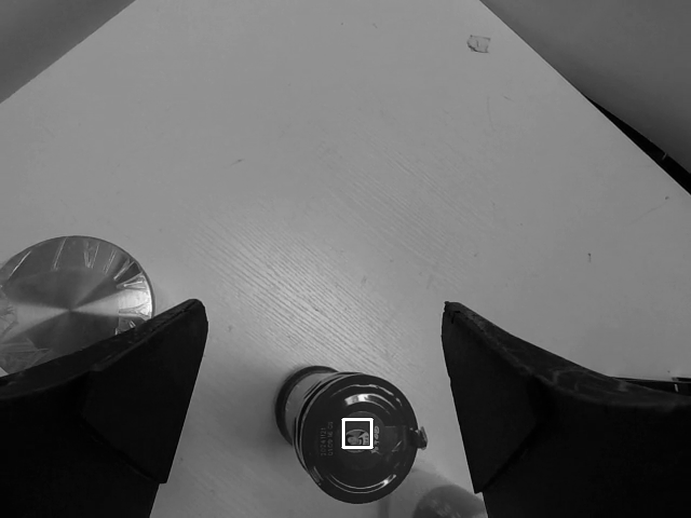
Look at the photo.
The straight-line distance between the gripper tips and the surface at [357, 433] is 10.5 centimeters.
